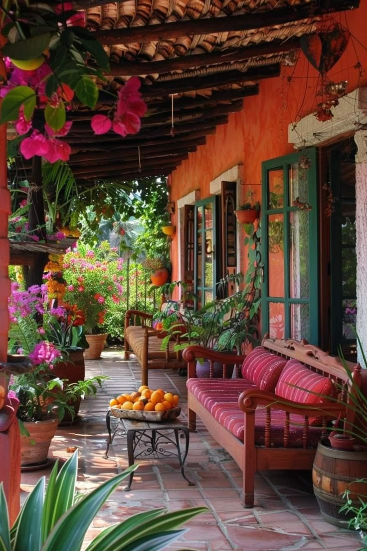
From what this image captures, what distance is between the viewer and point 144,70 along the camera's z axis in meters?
4.51

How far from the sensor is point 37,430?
13.8 feet

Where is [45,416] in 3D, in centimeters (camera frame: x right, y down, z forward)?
(-98, 100, 440)

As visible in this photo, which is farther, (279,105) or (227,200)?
(227,200)

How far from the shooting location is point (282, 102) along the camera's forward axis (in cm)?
542

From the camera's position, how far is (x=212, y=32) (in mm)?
3959

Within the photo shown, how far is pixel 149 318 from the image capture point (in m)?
9.86

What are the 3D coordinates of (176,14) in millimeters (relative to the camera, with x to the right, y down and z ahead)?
(-42, -1621, 3844)

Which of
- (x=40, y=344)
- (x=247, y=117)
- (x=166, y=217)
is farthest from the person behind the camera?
(x=166, y=217)

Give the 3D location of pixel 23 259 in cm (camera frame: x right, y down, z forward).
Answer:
(-91, -9, 353)

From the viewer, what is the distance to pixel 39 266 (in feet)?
17.9

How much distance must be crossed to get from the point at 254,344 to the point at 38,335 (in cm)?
234

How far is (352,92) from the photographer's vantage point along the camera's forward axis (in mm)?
4043

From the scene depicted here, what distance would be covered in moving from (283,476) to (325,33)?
302 cm

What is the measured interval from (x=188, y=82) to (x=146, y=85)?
1.21ft

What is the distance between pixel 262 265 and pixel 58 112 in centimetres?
463

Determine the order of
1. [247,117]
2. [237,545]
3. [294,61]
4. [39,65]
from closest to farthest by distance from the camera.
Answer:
[39,65] < [237,545] < [294,61] < [247,117]

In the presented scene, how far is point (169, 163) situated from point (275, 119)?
14.5 feet

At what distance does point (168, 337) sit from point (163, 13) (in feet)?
12.0

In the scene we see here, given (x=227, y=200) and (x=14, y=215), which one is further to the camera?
(x=227, y=200)

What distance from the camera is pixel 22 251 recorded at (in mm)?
3609

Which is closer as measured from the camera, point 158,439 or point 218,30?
point 218,30

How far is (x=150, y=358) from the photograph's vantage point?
22.8 ft
